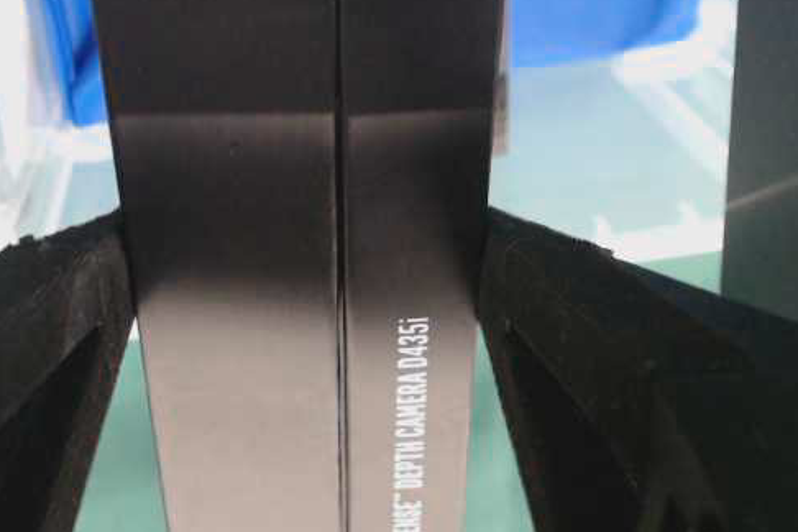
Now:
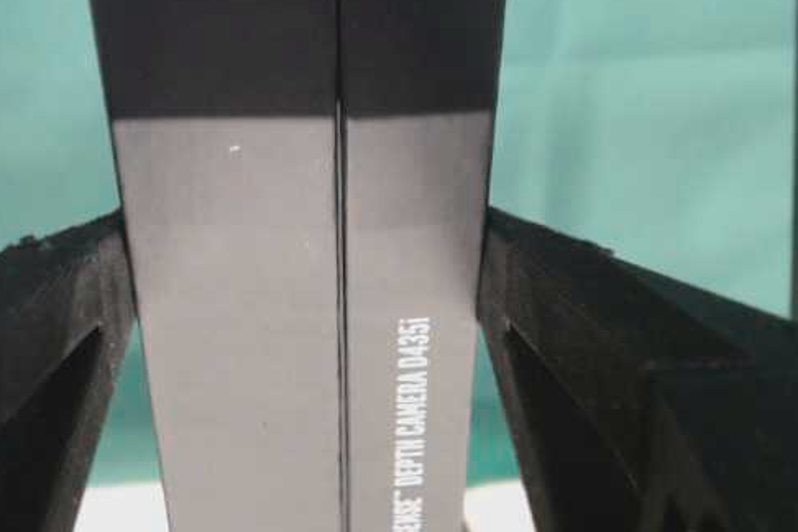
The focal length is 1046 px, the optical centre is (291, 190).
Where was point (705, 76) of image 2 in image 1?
hidden
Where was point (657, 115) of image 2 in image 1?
hidden
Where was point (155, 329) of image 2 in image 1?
moved
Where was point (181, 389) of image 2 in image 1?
moved
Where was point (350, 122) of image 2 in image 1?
moved
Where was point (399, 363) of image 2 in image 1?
moved
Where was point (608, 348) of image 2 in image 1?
on the gripper
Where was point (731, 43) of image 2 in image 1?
hidden
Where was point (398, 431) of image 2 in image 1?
moved
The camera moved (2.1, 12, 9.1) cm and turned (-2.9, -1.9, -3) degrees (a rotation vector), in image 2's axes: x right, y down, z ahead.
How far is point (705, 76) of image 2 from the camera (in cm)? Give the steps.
In image 1: hidden, so can't triangulate
Estimated depth ≈ 47.4 cm
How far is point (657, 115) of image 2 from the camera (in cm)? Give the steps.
In image 1: hidden, so can't triangulate
Estimated depth ≈ 48.2 cm
